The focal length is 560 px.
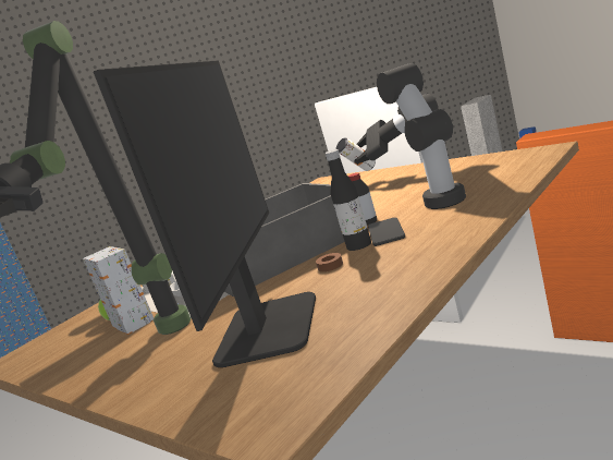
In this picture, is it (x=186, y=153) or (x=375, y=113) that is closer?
(x=186, y=153)

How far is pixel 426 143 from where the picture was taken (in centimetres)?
133.8

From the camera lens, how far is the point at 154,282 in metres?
1.12

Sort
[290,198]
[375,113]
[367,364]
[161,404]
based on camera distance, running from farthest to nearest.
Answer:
[375,113]
[290,198]
[161,404]
[367,364]

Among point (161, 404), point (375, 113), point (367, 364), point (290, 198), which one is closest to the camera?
point (367, 364)

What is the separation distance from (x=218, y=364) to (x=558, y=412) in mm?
1445

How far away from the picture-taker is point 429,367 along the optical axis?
7.764 feet

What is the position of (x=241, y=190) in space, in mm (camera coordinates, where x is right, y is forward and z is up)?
(-125, 1063, 76)

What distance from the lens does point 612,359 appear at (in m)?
2.06

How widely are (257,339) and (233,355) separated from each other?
54mm

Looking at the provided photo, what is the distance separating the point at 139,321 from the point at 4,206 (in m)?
0.53

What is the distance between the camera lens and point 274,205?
1.54m

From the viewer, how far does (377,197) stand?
166.7cm

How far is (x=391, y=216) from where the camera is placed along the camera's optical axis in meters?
1.45

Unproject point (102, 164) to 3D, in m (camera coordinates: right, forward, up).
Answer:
(-0.380, 1.039, 0.123)

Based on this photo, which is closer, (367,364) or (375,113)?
(367,364)

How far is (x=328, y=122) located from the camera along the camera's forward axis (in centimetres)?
263.8

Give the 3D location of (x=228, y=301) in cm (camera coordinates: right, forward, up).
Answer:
(-17.2, 121.9, -15.7)

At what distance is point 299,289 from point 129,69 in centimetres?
59.5

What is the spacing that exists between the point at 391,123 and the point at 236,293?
2.924 feet

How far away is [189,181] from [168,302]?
40.6 cm

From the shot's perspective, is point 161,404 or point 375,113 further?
point 375,113

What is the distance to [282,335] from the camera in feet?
3.13
